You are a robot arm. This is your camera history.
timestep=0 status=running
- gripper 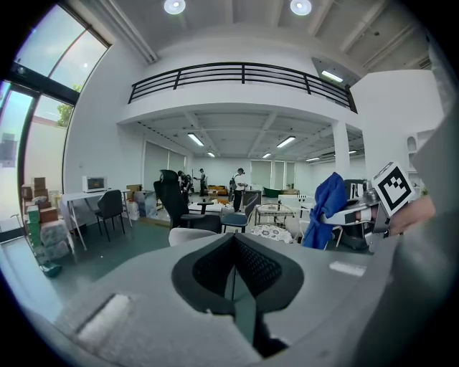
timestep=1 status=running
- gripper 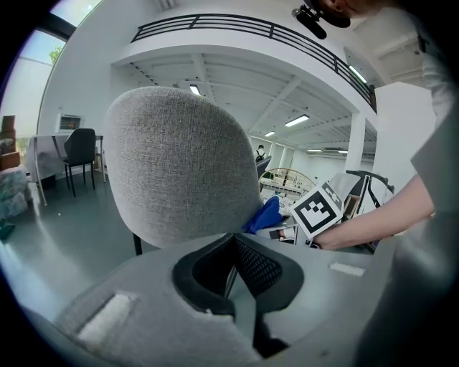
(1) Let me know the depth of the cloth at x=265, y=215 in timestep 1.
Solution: 0.7 feet
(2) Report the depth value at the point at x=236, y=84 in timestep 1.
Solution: 7.1 feet
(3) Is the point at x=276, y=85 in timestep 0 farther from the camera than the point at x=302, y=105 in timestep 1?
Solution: Nope
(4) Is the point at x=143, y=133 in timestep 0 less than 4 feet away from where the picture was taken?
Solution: Nope
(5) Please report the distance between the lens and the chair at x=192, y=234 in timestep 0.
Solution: 1.5 feet
